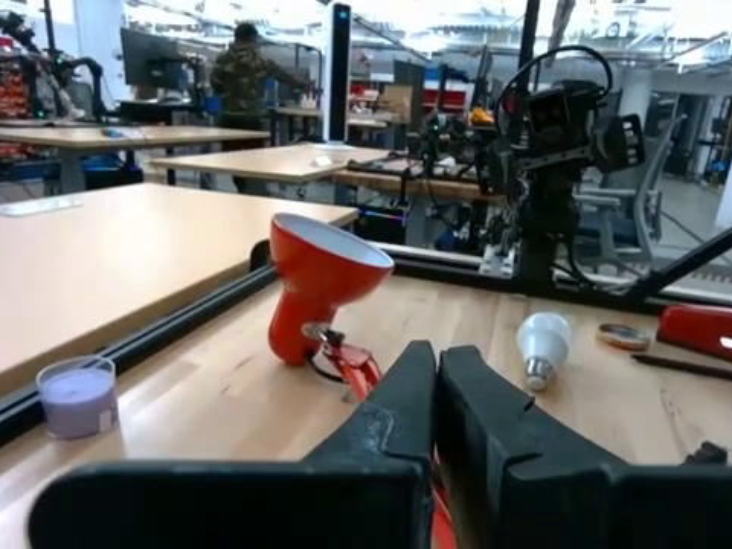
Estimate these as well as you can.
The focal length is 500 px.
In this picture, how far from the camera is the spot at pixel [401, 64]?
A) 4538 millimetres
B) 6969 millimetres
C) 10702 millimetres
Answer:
A) 4538 millimetres
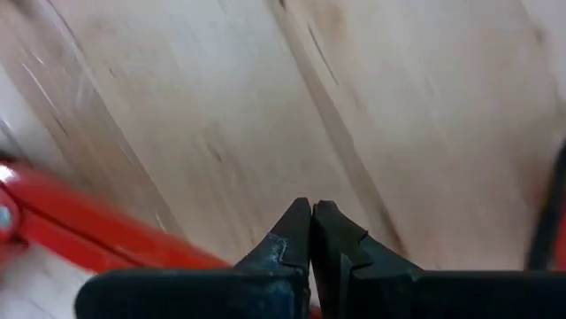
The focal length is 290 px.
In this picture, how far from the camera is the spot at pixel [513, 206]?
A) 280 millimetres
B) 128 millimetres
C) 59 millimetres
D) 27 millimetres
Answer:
B) 128 millimetres
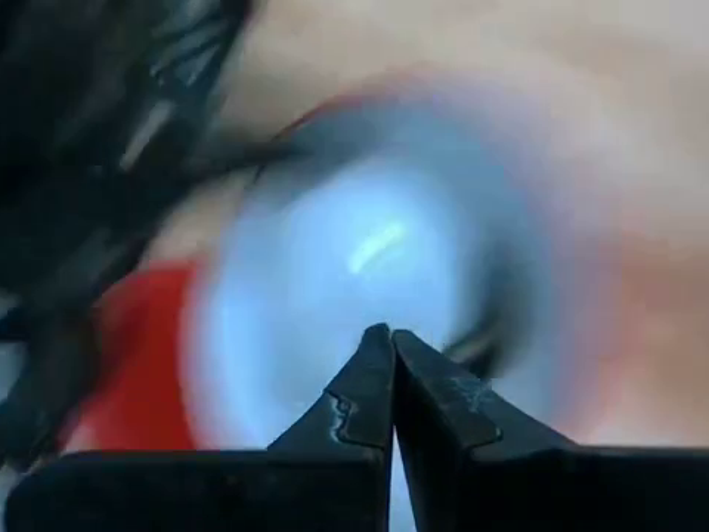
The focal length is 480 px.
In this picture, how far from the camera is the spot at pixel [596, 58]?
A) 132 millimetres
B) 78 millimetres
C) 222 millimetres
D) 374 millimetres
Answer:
C) 222 millimetres
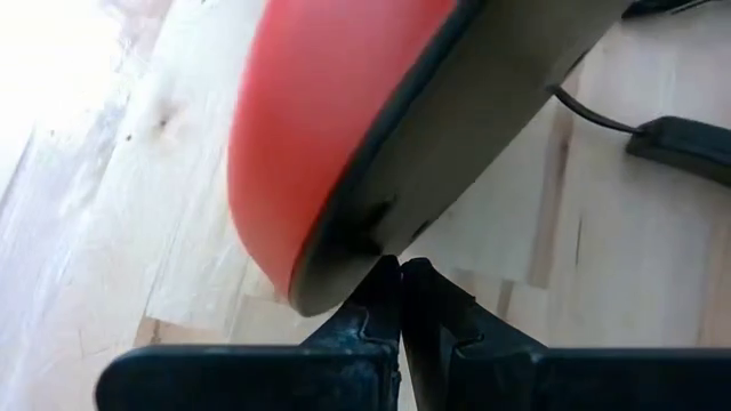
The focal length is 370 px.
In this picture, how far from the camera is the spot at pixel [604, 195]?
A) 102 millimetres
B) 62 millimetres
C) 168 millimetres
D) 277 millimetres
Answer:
C) 168 millimetres
